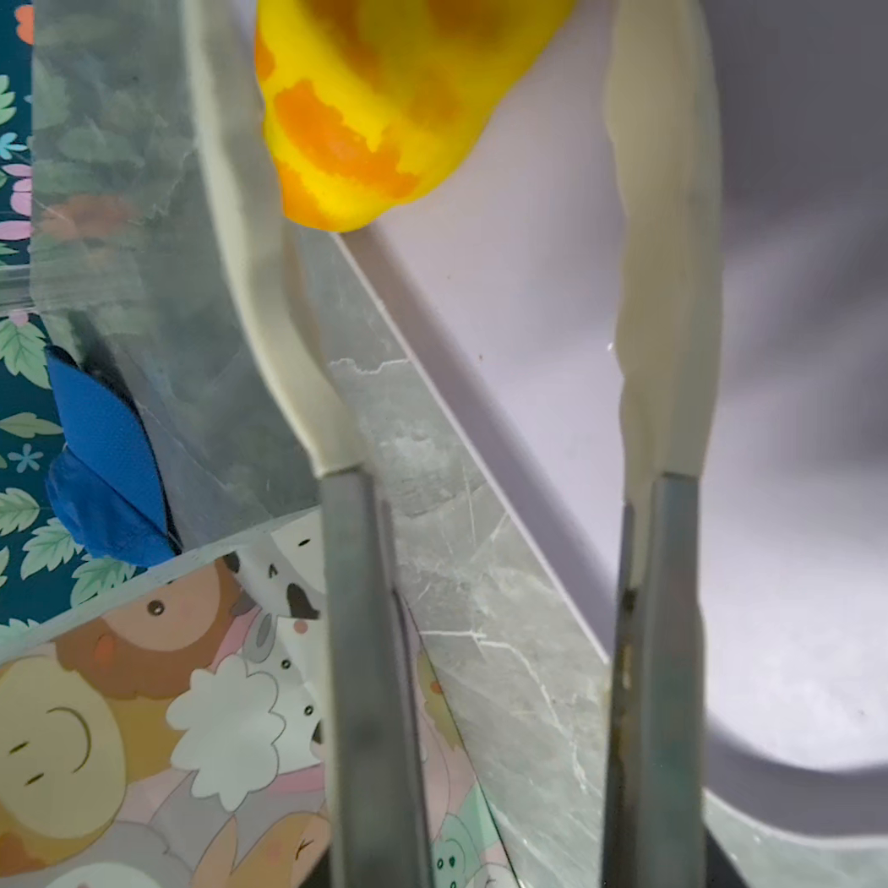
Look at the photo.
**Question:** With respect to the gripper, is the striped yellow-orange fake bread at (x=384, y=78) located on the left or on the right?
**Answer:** Left, judging by the image.

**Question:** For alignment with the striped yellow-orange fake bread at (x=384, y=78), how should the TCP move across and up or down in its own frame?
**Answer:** Go 27 mm to the left and 106 mm up.

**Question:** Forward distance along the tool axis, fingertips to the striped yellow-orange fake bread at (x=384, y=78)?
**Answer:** Around 81 mm to go.

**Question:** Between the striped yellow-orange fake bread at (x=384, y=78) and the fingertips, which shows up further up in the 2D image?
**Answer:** In the 2D image, the striped yellow-orange fake bread at (x=384, y=78) appears further up.

